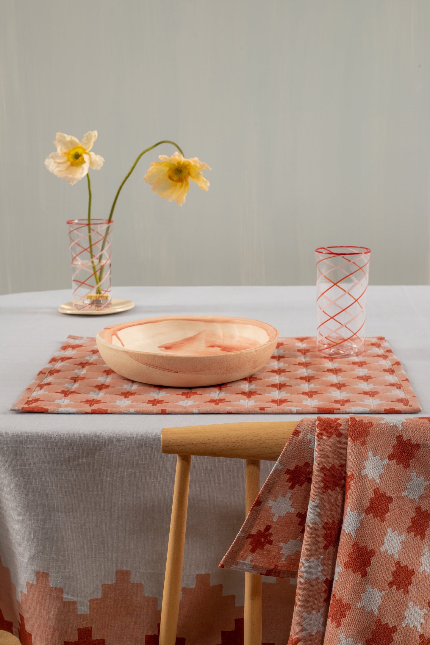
The span of the glass vase at (341, 299) from edge to edge is 61 millimeters.
A ruler laid along the round beige plate would read about 114 millimeters.
The estimated length of the orange patterned placemat at (249, 394) is 447 millimeters.
At full length, the glass vase at (341, 299) measures close to 136 millimeters.
Seen from the camera, the round beige plate lies at a depth of 1337 millimeters.
The object referred to as the ceramic bowl at (187, 350) is roughly 214 millimeters long.
A string stretched from the round beige plate at (102, 312) to the ceramic bowl at (187, 350) would measure 255 millimeters.
